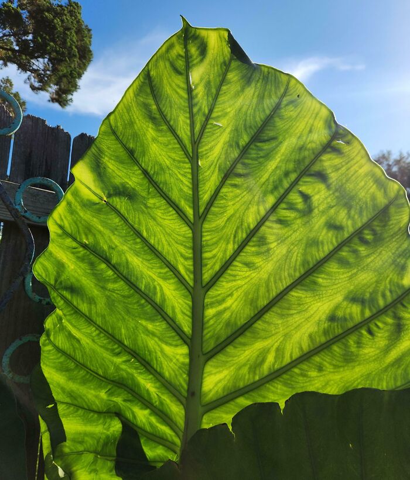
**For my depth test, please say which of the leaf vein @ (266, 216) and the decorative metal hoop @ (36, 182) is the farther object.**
the decorative metal hoop

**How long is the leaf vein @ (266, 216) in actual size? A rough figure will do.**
It's 242 millimetres long.

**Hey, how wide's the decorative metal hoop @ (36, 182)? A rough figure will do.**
Just about 97 millimetres.

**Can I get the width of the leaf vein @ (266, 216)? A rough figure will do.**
Somewhere near 6 millimetres.

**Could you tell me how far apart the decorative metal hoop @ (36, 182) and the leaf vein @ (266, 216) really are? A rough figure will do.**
They're about 748 millimetres apart.

